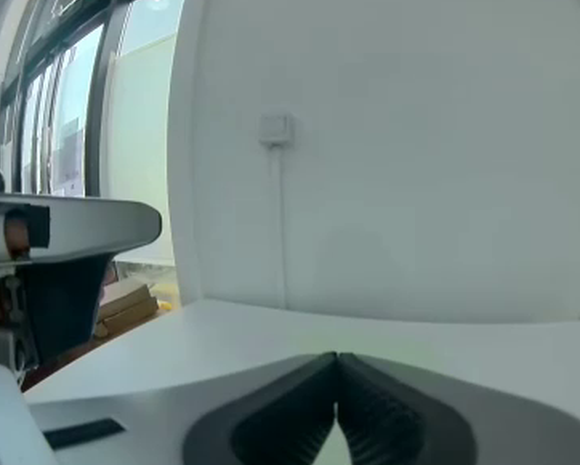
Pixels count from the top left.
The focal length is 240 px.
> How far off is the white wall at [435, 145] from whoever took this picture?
Approx. 50.9 cm.
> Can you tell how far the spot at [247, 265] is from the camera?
Approx. 72.2 cm.
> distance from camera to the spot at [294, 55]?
Approx. 59.3 cm.
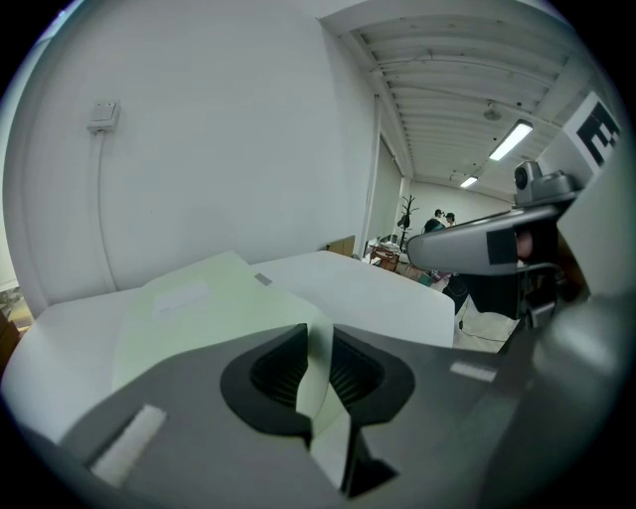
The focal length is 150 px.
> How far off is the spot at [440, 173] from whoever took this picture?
Approx. 333.5 cm.
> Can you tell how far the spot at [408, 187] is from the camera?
Approx. 405.4 cm.
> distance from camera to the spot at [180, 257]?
Approx. 39.0 cm.
